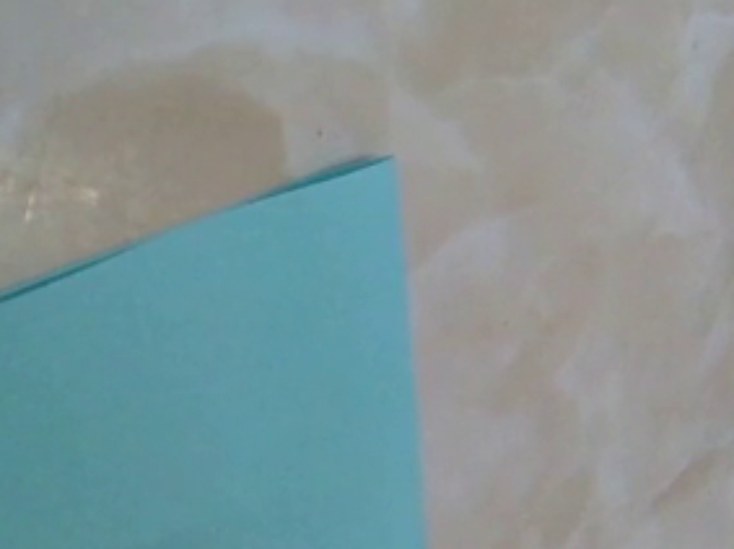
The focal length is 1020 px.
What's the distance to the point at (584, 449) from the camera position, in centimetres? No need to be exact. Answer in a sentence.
The distance between the lens and the point at (584, 449) is 13 centimetres.

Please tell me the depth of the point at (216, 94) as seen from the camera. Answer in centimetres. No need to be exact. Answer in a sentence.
Relative to the camera, the point at (216, 94) sits at a depth of 8 centimetres.

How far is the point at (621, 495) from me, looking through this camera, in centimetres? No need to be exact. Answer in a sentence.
From the viewpoint of this photo, the point at (621, 495) is 14 centimetres away.

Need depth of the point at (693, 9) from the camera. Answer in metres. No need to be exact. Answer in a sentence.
Relative to the camera, the point at (693, 9) sits at a depth of 0.14 metres.

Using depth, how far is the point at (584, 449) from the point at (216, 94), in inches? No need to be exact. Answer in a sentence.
From the point at (584, 449) to the point at (216, 94) it is 3 inches.

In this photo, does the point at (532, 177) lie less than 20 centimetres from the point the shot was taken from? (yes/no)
Yes

